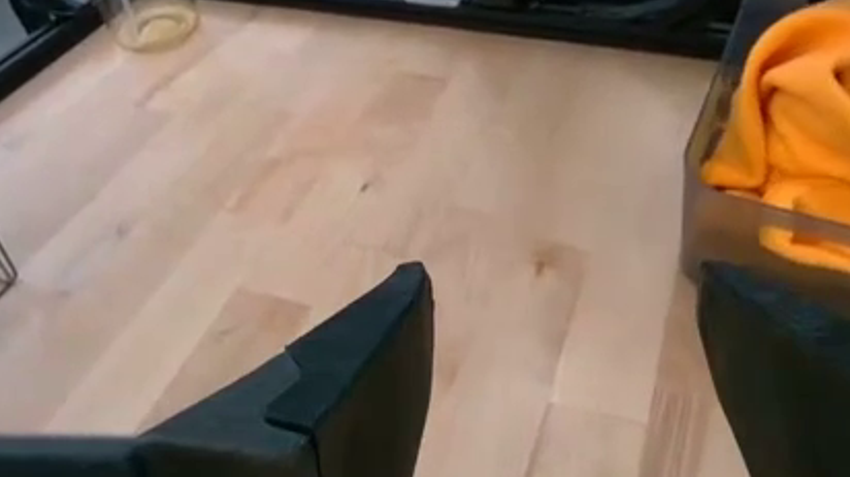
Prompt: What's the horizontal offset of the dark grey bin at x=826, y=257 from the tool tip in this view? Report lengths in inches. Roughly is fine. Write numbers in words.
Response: Right by five inches.

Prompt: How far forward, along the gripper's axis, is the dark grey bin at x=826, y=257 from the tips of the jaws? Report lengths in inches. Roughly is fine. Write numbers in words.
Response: Seven inches.

